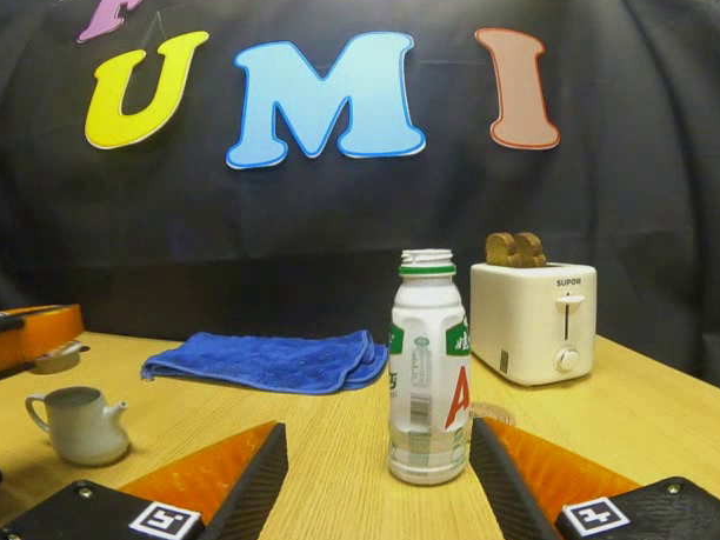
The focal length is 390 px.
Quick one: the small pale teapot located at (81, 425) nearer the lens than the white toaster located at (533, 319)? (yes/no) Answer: Yes.
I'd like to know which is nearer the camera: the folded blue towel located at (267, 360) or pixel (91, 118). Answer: The folded blue towel located at (267, 360).
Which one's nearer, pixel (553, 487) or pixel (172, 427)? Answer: Pixel (553, 487).
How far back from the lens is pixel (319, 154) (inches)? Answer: 24.7 inches.
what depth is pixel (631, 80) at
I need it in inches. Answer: 22.4 inches.
